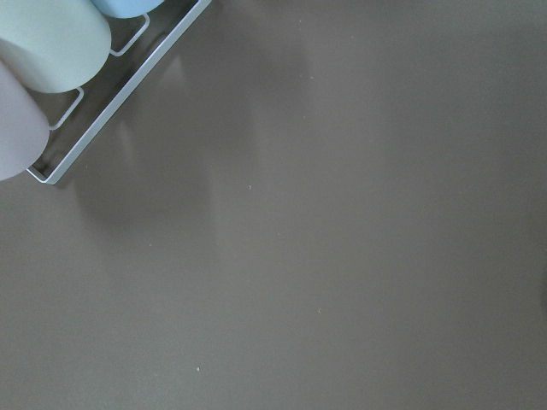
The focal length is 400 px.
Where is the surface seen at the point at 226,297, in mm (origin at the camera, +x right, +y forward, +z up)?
(-42, 352, -80)

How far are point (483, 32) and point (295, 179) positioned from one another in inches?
8.31

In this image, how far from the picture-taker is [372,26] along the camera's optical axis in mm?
355

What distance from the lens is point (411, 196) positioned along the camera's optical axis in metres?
0.347

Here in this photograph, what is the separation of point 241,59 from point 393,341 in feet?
0.930

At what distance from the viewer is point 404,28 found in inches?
13.92

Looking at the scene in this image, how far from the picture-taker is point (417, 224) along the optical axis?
1.135ft

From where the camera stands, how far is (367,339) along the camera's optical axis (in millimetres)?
344

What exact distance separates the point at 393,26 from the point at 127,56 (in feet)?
0.793

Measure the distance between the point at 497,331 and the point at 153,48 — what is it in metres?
0.393

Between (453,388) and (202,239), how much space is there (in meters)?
0.252

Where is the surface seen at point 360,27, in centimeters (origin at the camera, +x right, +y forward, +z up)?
(7.7, 35.6, 16.1)

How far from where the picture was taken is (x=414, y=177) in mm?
348

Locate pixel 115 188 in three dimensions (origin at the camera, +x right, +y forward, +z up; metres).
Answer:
(-0.144, 0.362, 0.017)

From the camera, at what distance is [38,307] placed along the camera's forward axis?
362mm

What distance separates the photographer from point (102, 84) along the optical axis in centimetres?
36.5

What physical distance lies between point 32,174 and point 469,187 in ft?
1.269

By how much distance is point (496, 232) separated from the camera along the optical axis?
342 mm
